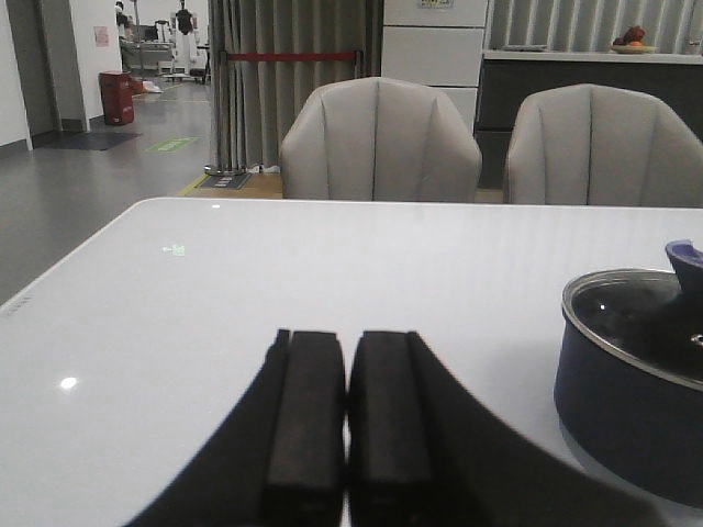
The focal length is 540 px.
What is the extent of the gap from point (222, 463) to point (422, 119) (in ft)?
4.312

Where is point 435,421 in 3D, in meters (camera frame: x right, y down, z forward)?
(0.012, 0.026, 0.078)

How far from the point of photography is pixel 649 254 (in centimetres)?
72.5

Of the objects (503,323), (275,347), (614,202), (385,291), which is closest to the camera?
(275,347)

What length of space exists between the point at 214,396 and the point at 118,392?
7.4 centimetres

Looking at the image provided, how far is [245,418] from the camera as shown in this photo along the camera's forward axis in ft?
0.261

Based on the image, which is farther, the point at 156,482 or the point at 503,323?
the point at 503,323

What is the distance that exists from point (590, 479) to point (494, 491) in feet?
0.043

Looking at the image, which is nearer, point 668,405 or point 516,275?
point 668,405

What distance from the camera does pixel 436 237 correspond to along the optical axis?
0.761 meters

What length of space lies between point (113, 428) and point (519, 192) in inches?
41.47

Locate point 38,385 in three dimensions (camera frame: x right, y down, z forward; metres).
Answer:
(-0.243, 0.114, 0.421)

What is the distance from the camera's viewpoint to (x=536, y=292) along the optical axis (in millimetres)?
602

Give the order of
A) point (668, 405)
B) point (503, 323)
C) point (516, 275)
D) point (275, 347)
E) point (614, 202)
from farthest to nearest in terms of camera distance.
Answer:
point (614, 202) > point (516, 275) > point (503, 323) > point (668, 405) > point (275, 347)

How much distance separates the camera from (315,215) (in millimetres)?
835

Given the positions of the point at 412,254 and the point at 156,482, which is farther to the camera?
the point at 412,254

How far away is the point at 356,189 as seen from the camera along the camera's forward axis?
1370 millimetres

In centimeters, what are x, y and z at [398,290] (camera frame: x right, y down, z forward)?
(5.1, 5.7, 59.6)

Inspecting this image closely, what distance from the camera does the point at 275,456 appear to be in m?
0.074

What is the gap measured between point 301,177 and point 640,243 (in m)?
0.753

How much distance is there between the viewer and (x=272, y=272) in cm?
63.1

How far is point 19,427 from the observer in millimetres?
376

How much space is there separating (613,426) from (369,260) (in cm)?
37.7
